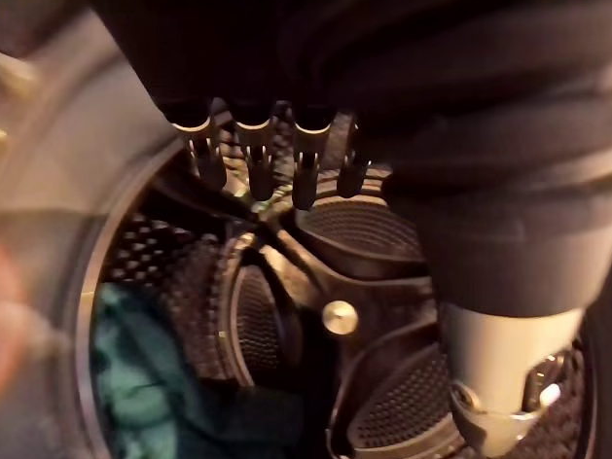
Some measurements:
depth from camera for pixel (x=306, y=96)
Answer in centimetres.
7.3 cm

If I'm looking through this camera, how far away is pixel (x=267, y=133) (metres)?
0.128 m

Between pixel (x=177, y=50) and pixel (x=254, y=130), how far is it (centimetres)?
5.6 cm

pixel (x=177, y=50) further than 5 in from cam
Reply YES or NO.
NO

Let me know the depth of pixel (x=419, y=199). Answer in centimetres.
6.7 cm

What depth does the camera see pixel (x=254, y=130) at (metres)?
0.125 m

